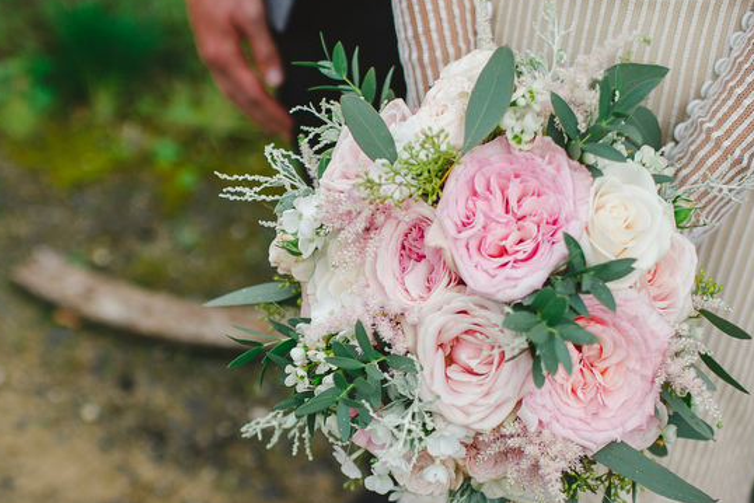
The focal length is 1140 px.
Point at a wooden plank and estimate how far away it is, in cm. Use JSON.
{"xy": [132, 303], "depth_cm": 180.2}
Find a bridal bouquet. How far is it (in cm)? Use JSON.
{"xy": [491, 290], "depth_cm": 72.5}
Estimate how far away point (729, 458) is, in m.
1.002
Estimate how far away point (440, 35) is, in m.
0.899
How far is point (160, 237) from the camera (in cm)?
195.3
